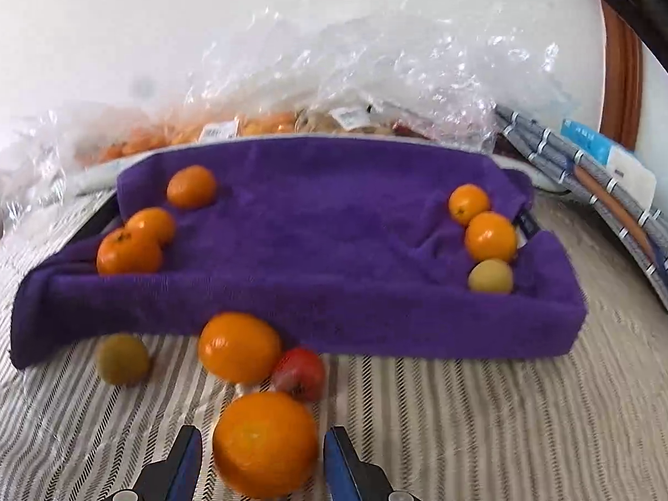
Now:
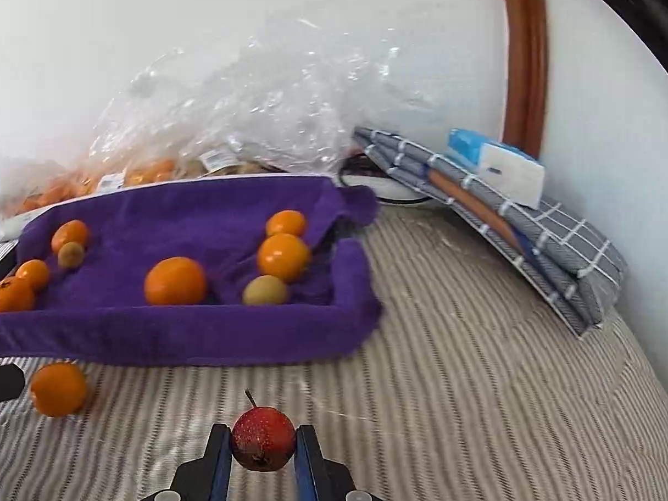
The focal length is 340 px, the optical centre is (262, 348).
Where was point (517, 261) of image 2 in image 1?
[649, 271]
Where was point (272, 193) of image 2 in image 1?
[437, 163]
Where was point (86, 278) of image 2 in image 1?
[229, 236]
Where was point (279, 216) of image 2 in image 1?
[462, 190]
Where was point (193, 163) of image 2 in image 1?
[323, 118]
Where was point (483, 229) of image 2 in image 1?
[622, 234]
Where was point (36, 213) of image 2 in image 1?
[131, 161]
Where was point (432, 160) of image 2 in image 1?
[578, 156]
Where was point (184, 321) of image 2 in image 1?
[439, 305]
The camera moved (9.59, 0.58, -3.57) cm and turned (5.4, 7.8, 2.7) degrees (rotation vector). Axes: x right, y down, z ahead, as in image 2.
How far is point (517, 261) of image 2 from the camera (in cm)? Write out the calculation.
In image 1: (649, 271)
Lens distortion: too large to triangulate
Depth by eye ≈ 21.6 cm
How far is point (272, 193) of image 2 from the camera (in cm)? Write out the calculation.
In image 1: (437, 163)
Lens distortion: too large to triangulate
Depth by eye ≈ 30.2 cm
